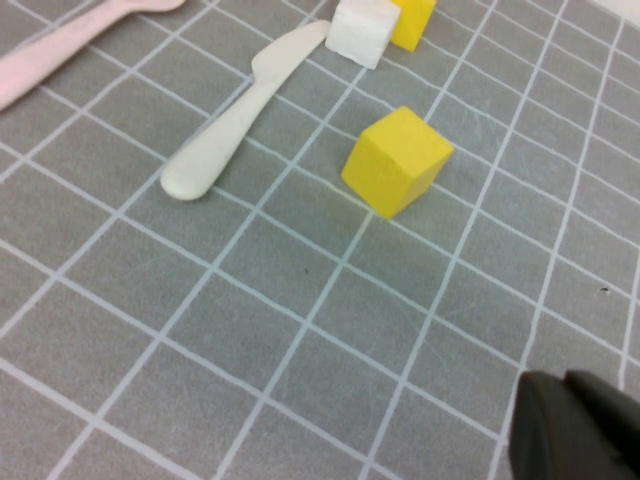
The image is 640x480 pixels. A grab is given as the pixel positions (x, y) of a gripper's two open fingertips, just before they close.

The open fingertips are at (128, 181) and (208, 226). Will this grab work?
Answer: No

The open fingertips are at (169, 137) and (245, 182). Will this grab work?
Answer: Yes

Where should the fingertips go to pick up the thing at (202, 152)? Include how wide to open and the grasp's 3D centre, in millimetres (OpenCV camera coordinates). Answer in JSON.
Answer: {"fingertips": [[185, 122], [258, 163]], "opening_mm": 42, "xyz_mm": [-48, -56, 306]}

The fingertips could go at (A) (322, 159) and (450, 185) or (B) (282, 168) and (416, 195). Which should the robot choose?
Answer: A

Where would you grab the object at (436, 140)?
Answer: [[349, 139], [430, 212]]

